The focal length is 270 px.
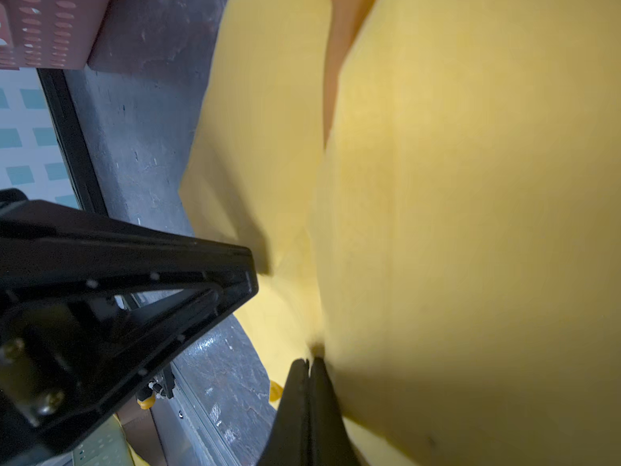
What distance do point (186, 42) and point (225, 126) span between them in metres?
0.043

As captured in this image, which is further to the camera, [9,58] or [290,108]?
[9,58]

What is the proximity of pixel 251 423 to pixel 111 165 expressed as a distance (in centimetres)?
28.1

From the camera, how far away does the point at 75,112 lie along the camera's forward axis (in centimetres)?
37.7

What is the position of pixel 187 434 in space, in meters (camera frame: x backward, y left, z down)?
(-0.353, 0.159, 0.244)

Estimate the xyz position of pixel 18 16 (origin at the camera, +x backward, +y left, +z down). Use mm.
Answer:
(-152, 171, -119)

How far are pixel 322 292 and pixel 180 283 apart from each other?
1.83 inches

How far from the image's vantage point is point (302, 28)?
0.193ft

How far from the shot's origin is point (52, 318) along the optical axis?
3.17 inches

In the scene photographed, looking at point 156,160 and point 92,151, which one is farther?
point 92,151

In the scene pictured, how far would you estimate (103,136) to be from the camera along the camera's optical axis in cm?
28.1

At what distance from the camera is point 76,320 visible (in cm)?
8.9

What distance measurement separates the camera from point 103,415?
0.089 meters

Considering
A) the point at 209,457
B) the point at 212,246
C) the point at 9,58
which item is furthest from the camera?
the point at 209,457

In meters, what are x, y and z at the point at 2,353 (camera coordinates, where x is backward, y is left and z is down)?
(-0.071, 0.081, 0.030)

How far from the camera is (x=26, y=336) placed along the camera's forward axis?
7.7cm

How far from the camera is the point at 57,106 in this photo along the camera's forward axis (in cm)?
36.6

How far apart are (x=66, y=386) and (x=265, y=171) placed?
3.52 inches

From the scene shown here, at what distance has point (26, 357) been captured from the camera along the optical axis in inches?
3.05

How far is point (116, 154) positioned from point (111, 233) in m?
0.218

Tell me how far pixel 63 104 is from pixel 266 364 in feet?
1.523

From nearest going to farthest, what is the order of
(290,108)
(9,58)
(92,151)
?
(290,108) → (9,58) → (92,151)

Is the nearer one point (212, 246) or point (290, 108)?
point (290, 108)
